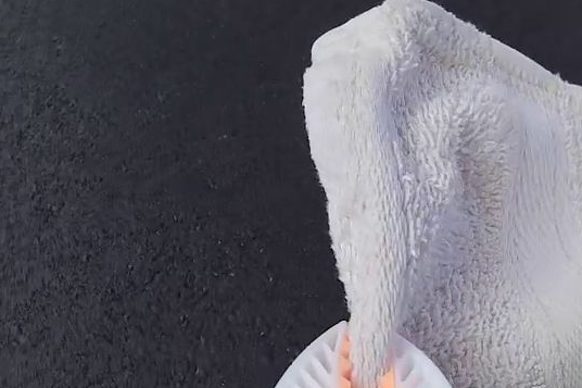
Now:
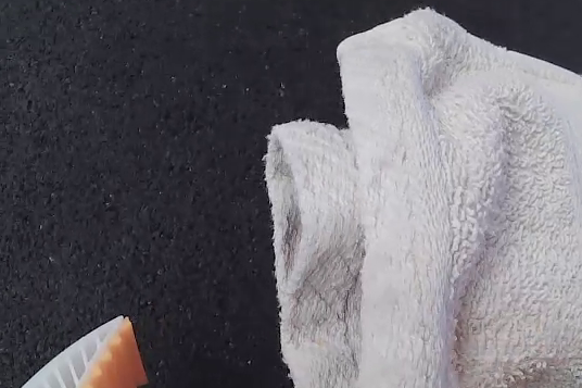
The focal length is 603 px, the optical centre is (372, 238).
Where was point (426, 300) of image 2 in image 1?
moved
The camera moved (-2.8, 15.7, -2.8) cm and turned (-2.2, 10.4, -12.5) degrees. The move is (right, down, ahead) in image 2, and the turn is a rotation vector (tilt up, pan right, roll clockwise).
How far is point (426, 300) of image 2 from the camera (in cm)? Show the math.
In image 1: it moved, so can't triangulate
Depth by eye ≈ 10.9 cm
